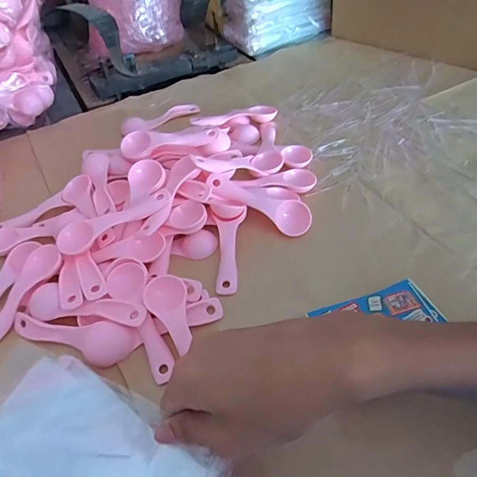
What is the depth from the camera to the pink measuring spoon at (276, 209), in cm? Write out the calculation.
Opposite edges: (216, 175), (309, 228)
Actual span across the line of sight ≈ 10.9 cm
Apparent span = √((309 - 216)² + (228 - 175)²) = 107 px
Focal length ≈ 410 px
Depth = focal length · actual span / apparent span = 410 · 10.9 / 107 = 41.8 cm
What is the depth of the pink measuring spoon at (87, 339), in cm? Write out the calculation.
Opposite edges: (16, 332), (135, 344)
Actual span across the line of sight ≈ 10.0 cm
Apparent span = √((135 - 16)² + (344 - 332)²) = 120 px
Depth = focal length · actual span / apparent span = 410 · 10.0 / 120 = 34.2 cm
